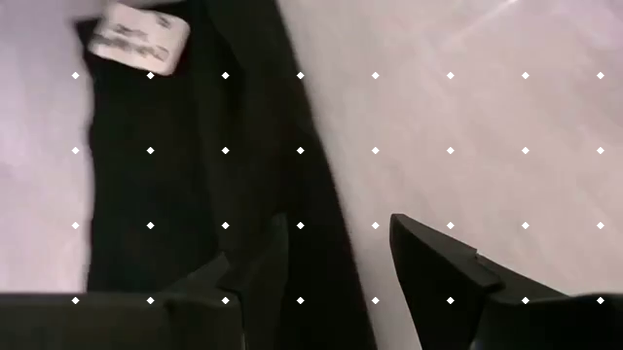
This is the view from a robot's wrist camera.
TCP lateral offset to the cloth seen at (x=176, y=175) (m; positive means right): -0.083
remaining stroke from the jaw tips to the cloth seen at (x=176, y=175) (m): 0.060
